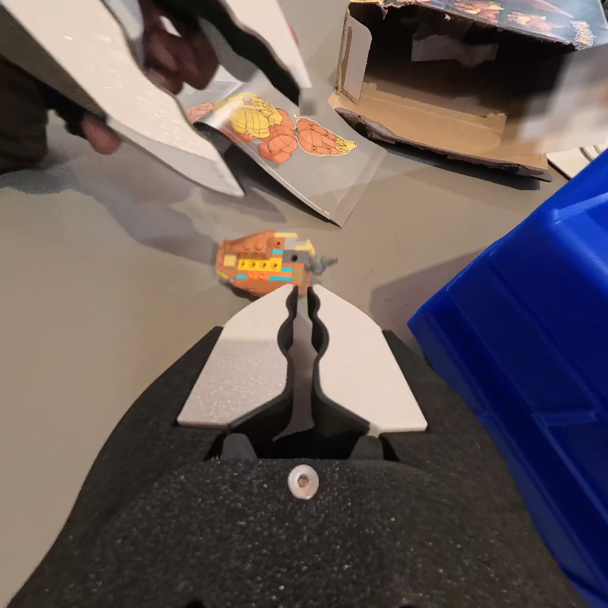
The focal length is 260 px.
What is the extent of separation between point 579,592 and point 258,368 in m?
0.177

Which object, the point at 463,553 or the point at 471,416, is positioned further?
the point at 471,416

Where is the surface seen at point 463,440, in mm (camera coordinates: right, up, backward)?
(39, -33, -62)

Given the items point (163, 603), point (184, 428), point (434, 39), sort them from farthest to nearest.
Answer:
point (434, 39) → point (184, 428) → point (163, 603)

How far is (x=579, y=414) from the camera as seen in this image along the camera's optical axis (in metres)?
0.088

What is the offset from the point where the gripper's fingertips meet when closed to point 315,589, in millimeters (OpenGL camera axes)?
(2, -51, 106)

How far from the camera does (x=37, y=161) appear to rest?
0.719 feet

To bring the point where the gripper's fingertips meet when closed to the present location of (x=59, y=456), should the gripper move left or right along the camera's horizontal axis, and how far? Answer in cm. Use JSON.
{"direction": "left", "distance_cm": 14.6}

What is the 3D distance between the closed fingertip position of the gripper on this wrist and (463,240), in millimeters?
185

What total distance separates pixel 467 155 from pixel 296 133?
0.568ft

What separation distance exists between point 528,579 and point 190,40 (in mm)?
234

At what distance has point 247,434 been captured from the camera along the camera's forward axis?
6.7cm

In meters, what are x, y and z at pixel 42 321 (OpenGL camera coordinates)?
(-0.189, -0.013, -0.185)

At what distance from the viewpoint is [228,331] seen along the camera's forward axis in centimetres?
9.3

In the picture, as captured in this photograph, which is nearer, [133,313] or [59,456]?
[59,456]

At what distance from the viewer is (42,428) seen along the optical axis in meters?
0.157

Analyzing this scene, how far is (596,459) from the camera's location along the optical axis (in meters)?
0.088

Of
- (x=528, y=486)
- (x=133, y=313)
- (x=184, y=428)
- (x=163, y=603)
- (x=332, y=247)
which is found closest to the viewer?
(x=163, y=603)

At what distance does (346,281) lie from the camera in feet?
0.703

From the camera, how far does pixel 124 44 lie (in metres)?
0.097

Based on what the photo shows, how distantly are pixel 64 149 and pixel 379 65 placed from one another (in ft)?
1.317

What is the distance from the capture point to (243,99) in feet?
0.758

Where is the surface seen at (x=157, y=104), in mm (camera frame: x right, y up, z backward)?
(-59, 81, -103)

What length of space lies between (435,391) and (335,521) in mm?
45

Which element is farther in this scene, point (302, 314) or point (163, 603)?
point (302, 314)

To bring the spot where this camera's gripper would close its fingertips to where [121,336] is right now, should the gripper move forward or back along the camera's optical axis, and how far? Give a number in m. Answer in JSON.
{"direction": "forward", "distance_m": 0.040}

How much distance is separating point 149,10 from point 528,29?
341 millimetres
